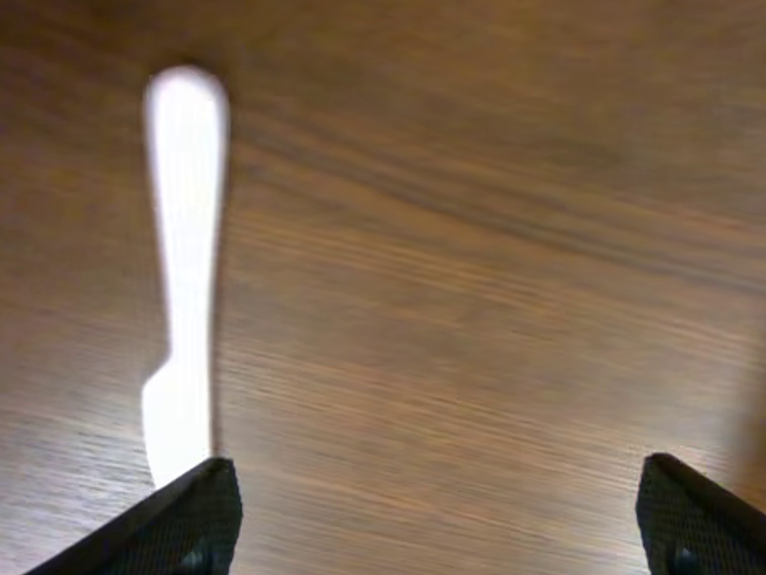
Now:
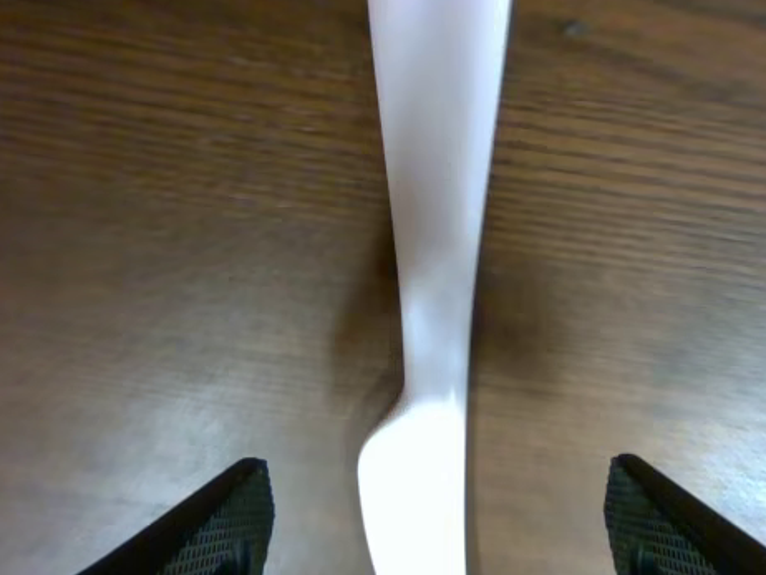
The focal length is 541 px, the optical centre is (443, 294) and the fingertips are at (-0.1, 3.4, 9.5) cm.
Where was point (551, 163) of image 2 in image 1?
[248, 234]
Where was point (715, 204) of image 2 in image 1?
[334, 262]
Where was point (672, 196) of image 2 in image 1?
[311, 256]
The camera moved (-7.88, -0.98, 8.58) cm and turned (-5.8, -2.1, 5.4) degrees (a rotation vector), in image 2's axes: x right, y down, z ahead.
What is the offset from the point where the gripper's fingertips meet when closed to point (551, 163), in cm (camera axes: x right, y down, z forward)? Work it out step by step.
In image 1: (248, 234)
Lens distortion: small
Corrected for the turn = (248, 234) rotated by (5.8, 2.1, -5.4) degrees = (260, 197)
Parallax in x = 260 - 551 = -291 px
Pixels from centre = 260 - 443 = -183 px
Depth = (focal length · move right - pixels from centre · move ahead) / parallax = (541 · (-7.88) - (-183) · 8.58) / (-291) = (-4263.08 - (-1570.14)) / (-291) = -2692.94 / (-291) = 9.3 cm
Right of the camera = (x - centre x) · depth / focal length = (551 - 443) · 9.3 / 541 = 1.9 cm
Down from the camera = (y - centre y) · depth / focal length = (163 - 294) · 9.3 / 541 = -2.3 cm
Offset = (right, down, depth) - fingertips = (1.9, -2.3, 9.3) - (-0.1, 3.4, 9.5) = (2.0, -5.7, -0.2) cm
Between the fingers? no
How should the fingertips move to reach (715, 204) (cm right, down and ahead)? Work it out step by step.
In image 1: (334, 262)
Lens distortion: small
Corrected for the turn = (334, 262) rotated by (5.8, 2.1, -5.4) degrees = (348, 217)
Parallax in x = 348 - 715 = -367 px
Pixels from centre = 348 - 443 = -95 px
Depth = (focal length · move right - pixels from centre · move ahead) / parallax = (541 · (-7.88) - (-95) · 8.58) / (-367) = (-4263.08 - (-815.1)) / (-367) = -3447.98 / (-367) = 9.4 cm
Right of the camera = (x - centre x) · depth / focal length = (715 - 443) · 9.4 / 541 = 4.7 cm
Down from the camera = (y - centre y) · depth / focal length = (204 - 294) · 9.4 / 541 = -1.6 cm
Offset = (right, down, depth) - fingertips = (4.7, -1.6, 9.4) - (-0.1, 3.4, 9.5) = (4.8, -5.0, -0.1) cm
Between the fingers? no
